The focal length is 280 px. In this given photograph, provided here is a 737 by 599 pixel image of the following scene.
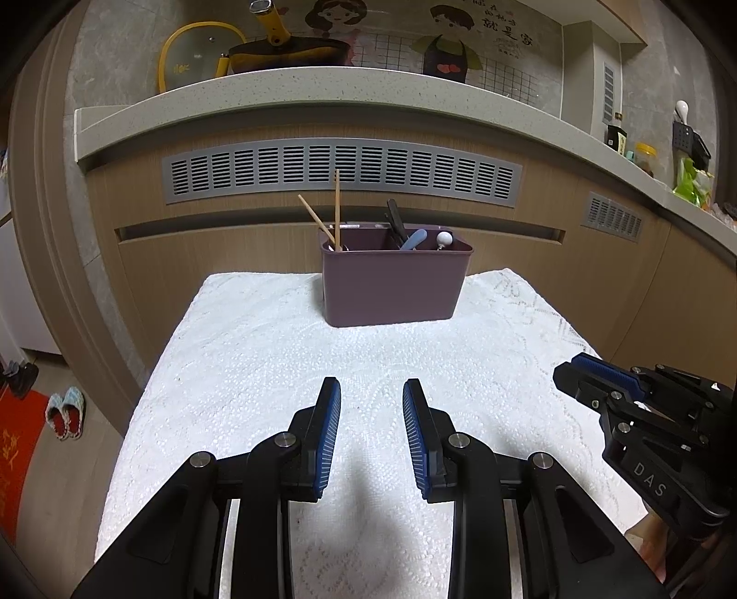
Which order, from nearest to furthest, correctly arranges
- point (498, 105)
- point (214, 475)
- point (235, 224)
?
point (214, 475)
point (498, 105)
point (235, 224)

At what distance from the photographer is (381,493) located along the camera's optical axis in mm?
192

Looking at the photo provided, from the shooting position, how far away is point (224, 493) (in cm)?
6.3

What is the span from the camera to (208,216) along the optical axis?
0.387m

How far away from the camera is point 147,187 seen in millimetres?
325

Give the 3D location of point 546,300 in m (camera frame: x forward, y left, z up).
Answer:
(0.567, -0.406, 0.025)

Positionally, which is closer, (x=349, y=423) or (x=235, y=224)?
(x=349, y=423)

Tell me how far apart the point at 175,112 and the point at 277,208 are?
0.770ft

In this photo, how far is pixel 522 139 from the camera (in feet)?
1.188

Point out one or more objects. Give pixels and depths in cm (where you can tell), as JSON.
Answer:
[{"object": "stone counter", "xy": [322, 92], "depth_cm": 28.6}, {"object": "yellow-handled pan", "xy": [286, 50]}, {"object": "white lace cloth", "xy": [258, 368]}, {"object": "dark handle", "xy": [395, 219], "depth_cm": 35.7}, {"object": "white knobbed handle", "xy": [444, 238], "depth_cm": 36.8}, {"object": "purple utensil holder", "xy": [394, 284], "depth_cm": 33.7}]

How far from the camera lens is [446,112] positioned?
319mm

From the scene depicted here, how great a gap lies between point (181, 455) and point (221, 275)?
32.3 centimetres

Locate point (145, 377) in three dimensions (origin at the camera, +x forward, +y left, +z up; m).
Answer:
(0.531, 0.564, -0.165)

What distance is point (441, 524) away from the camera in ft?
0.554

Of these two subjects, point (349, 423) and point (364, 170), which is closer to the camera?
point (349, 423)

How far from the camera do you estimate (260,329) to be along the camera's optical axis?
1.123 feet

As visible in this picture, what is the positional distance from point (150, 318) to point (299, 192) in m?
0.414

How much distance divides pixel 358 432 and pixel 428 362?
4.78 inches
